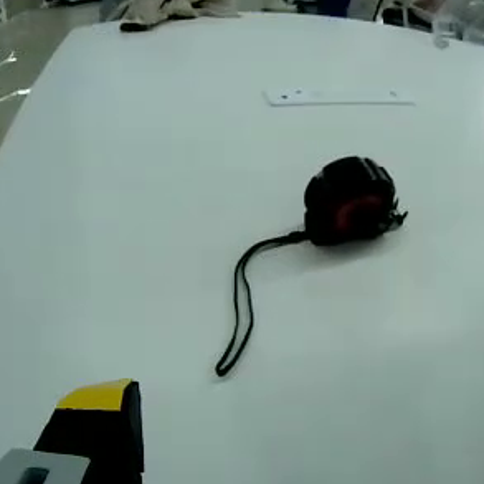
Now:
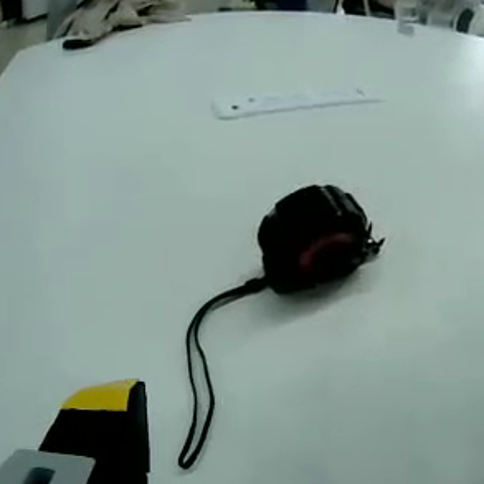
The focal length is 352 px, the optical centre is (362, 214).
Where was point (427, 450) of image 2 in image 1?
[429, 389]
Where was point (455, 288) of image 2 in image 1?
[465, 262]
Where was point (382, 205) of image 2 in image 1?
[408, 189]
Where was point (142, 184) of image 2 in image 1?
[202, 149]
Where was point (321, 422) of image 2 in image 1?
[341, 351]
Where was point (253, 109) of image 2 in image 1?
[300, 100]
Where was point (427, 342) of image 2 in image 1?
[437, 301]
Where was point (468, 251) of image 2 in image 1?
[479, 235]
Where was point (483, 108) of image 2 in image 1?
out of view
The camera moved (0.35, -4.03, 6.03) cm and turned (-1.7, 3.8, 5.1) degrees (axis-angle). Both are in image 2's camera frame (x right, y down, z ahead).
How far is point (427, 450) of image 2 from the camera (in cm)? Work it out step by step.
Match in image 1: (429, 389)
Lens distortion: too large to triangulate
Estimated depth ≈ 21.9 cm
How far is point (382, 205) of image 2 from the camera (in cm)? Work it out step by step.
Match in image 1: (408, 189)
Lens distortion: small
Corrected for the turn = (408, 189) rotated by (1.7, -3.8, -5.1) degrees = (382, 176)
Disparity in y = 176 - 205 = -29 px
Pixels from centre = 176 - 214 = -38 px
Depth = (focal length * move down - pixels from centre * move ahead) / disparity = (352 * (-4.03) - (-38) * 6.03) / (-29) = (-1418.56 - (-229.14)) / (-29) = -1189.42 / (-29) = 41.0 cm
